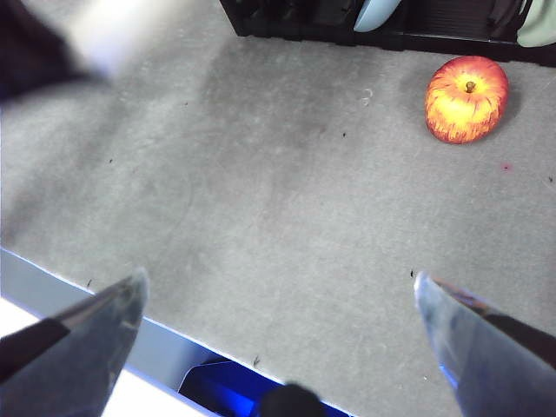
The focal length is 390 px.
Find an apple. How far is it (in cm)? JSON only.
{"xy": [466, 97], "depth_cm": 33.3}
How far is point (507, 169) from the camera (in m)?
0.364
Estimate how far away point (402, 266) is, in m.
0.358
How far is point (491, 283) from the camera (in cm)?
33.3
